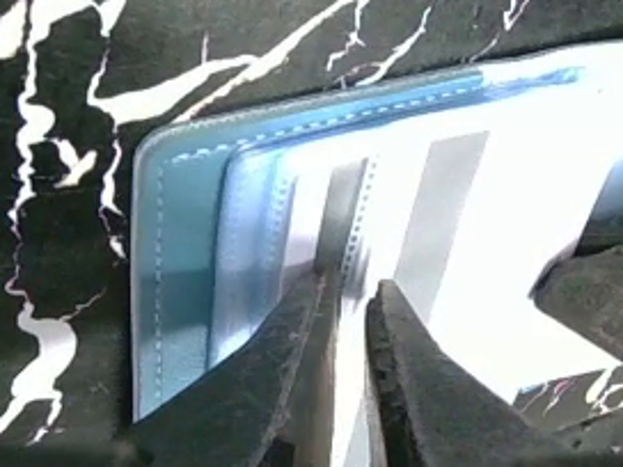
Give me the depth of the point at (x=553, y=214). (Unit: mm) 173 mm.
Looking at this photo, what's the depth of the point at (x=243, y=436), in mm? 81 mm.
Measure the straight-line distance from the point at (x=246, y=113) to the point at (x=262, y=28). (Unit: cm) 1.3 cm.
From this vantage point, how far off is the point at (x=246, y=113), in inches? 4.9 in.
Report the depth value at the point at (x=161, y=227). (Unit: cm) 13.1 cm.
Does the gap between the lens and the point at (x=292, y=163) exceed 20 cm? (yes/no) No.
